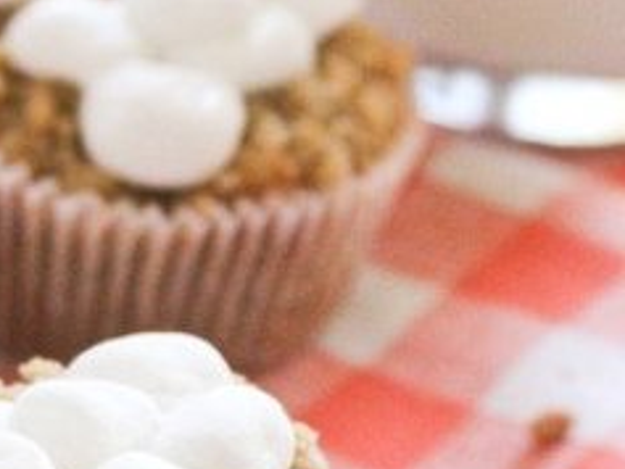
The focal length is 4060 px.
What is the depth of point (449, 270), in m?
0.601
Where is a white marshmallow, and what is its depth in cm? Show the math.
Location: (162, 125)
Opposite edges: (80, 117), (243, 130)
Apparent size = √((243 − 80)² + (130 − 117)²) = 164 px
True size ≈ 2.2 cm
Distance from the camera = focal length × true size ÷ apparent size = 4060 × 2.2 ÷ 164 = 54.5 cm
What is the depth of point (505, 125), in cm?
62.9
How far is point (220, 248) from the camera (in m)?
0.547
